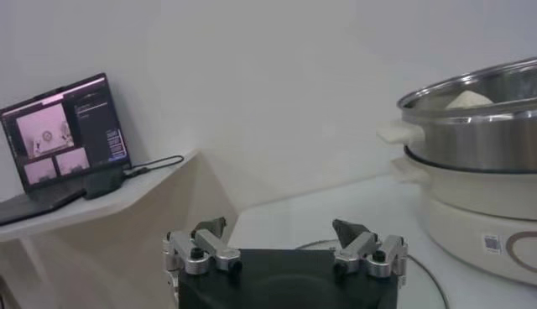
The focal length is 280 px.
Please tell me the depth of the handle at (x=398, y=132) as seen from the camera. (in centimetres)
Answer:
Around 37.4 centimetres.
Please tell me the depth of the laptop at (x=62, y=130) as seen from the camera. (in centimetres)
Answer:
Around 73.1 centimetres.
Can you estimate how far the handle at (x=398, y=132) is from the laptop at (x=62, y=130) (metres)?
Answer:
Estimated: 0.813 metres.
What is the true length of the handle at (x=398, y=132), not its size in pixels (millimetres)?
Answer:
Around 65 millimetres, longest side.
